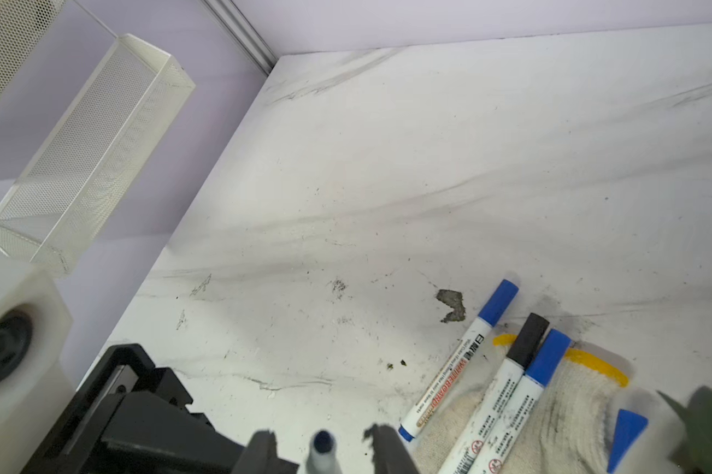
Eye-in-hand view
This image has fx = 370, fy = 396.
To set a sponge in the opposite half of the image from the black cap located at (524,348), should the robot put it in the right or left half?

left

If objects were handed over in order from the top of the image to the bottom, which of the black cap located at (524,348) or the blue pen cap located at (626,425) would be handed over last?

the blue pen cap

